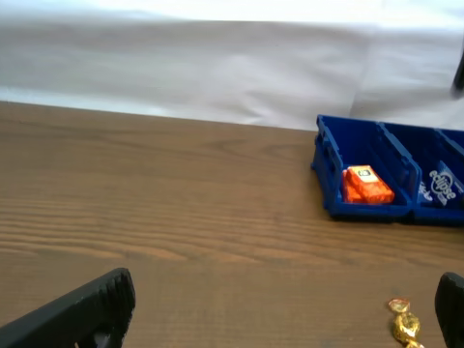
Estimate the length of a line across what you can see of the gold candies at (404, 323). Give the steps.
True span ≈ 2.5 cm
Edge pixels: (392, 326), (419, 321)
Span in the image = √((419 − 392)² + (326 − 321)²) = 27 px
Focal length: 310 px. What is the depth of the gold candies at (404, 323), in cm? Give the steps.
Depth = focal length × true span / span in the image = 310 × 2.5 / 27 = 28.7 cm
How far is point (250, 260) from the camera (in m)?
0.328
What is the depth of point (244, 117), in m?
0.612
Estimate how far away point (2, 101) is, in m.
0.560
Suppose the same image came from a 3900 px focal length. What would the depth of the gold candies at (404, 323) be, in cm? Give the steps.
Depth = focal length × true span / span in the image = 3900 × 2.5 / 27 = 361.1 cm
